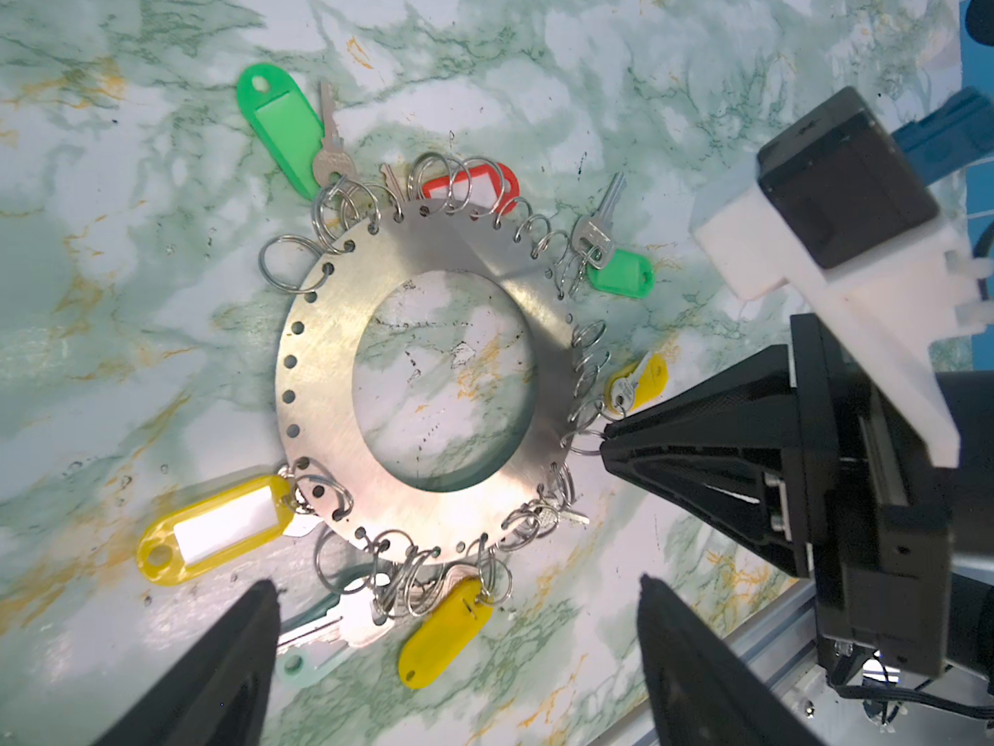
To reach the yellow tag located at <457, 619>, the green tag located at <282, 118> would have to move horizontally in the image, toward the right.
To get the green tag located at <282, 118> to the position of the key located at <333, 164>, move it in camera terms 15 millimetres to the right, 12 millimetres down and 10 millimetres forward.
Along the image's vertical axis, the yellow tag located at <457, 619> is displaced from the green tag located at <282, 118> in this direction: down.
